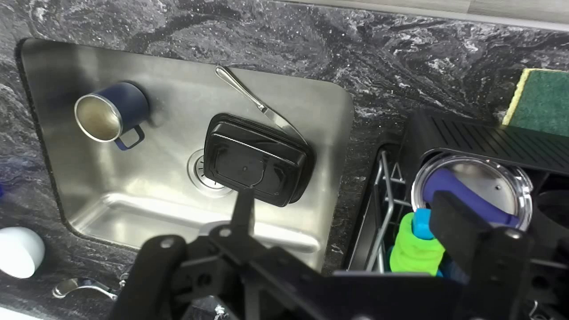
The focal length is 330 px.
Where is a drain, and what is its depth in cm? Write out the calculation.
Pixel: (212, 188)
Endpoints: (190, 156), (219, 196)
Apparent size = √((219 - 190)² + (196 - 156)²) = 49 px
Real size ≈ 10.9 cm
Distance = focal length × real size / apparent size = 330 × 10.9 / 49 = 73.4 cm
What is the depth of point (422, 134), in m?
0.298
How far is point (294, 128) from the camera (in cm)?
62.2
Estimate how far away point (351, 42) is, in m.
0.397
